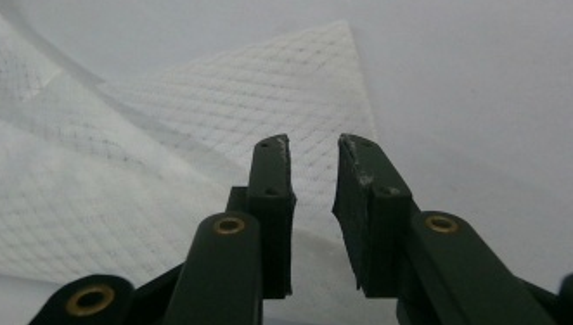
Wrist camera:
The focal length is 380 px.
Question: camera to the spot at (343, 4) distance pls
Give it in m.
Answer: 0.192 m or so.

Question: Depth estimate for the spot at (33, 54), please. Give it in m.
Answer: Roughly 0.225 m.

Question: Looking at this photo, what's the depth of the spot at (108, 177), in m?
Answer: It's about 0.177 m away.

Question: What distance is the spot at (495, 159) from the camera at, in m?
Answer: Roughly 0.144 m.

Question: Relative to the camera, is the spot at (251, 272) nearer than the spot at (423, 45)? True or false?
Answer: true

